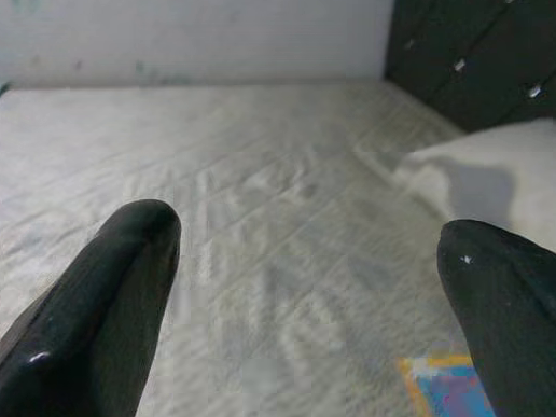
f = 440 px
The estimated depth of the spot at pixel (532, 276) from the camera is 7.3 cm.
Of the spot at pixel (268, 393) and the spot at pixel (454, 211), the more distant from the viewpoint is the spot at pixel (454, 211).
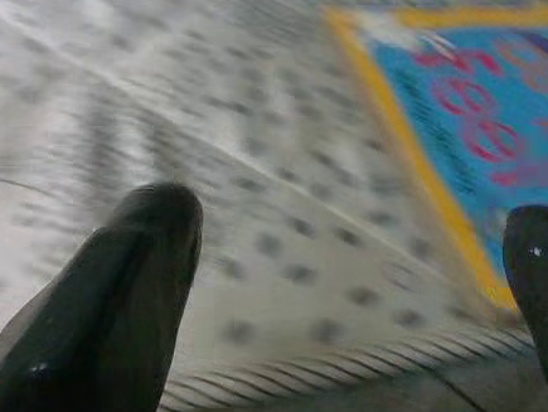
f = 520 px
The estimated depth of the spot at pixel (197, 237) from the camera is 10.3 cm.
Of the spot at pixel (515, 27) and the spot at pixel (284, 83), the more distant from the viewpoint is the spot at pixel (515, 27).
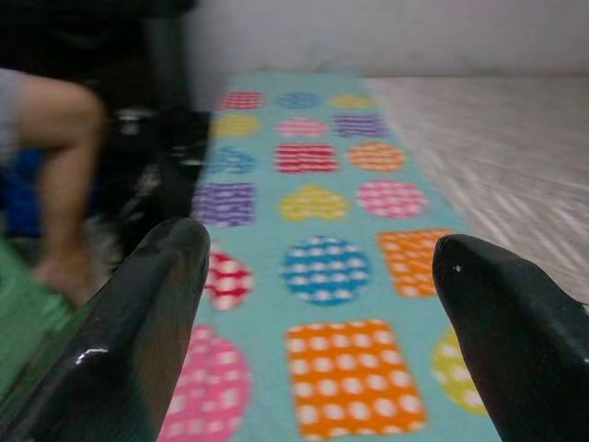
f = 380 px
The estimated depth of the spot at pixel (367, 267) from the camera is 57.3 cm.
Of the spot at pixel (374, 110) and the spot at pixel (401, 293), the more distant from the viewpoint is the spot at pixel (374, 110).
